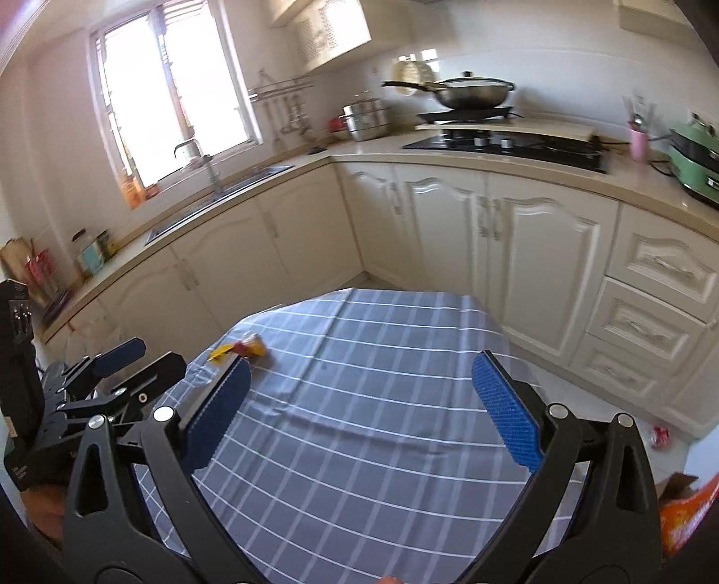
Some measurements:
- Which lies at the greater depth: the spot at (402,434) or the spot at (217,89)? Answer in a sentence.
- When the spot at (402,434) and the spot at (217,89) are compared by camera distance, the farther is the spot at (217,89).
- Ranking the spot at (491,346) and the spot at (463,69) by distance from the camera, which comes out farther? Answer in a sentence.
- Of the spot at (491,346) and the spot at (463,69), the one sitting further away is the spot at (463,69).
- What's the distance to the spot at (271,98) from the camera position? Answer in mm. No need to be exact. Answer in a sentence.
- From the look of it, the spot at (271,98) is 1474 mm from the camera.
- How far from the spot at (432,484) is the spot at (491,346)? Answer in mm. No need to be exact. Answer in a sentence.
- Taking depth into account, the spot at (491,346) and the spot at (432,484) are 181 mm apart.
